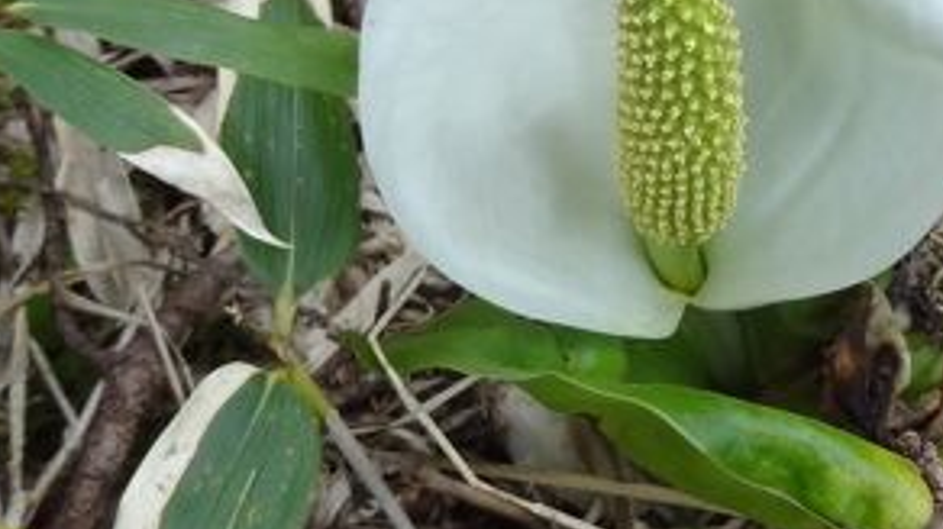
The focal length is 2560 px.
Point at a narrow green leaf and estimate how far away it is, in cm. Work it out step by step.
Pixel: (695, 433)
Opposite edges: (405, 337), (928, 517)
Apparent size = √((928 - 405)² + (517 - 337)²) = 553 px
Real size ≈ 8.9 cm
Depth = focal length · real size / apparent size = 2560 · 8.9 / 553 = 41.2 cm
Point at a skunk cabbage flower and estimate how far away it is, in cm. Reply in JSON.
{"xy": [663, 33], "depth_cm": 39.1}
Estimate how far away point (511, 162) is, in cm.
43.6
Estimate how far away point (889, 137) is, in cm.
42.1
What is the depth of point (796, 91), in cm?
43.5
